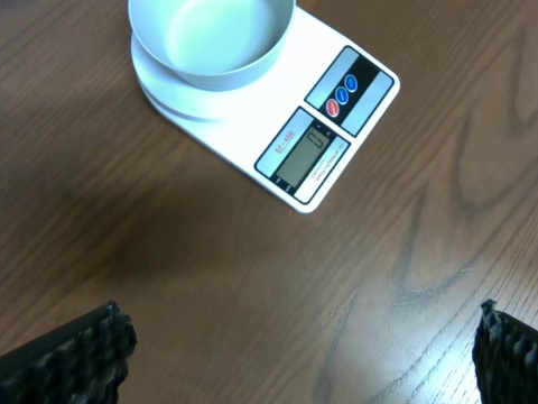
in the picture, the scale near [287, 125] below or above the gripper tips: above
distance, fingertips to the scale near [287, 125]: 9 in
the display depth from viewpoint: 12 in
